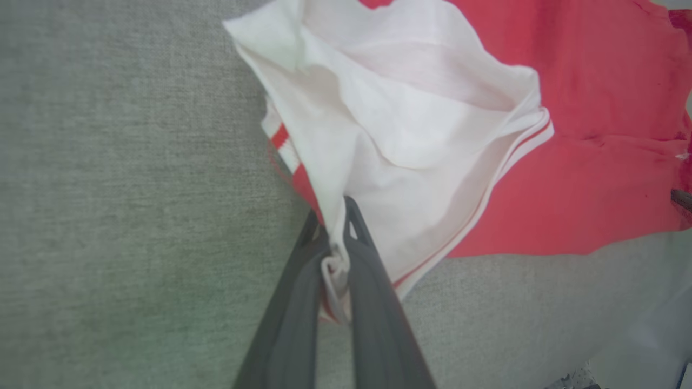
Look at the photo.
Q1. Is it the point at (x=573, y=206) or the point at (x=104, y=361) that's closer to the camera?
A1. The point at (x=104, y=361).

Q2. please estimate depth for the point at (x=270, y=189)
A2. Around 0.11 metres.

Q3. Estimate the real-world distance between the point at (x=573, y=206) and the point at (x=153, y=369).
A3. Around 0.26 metres.

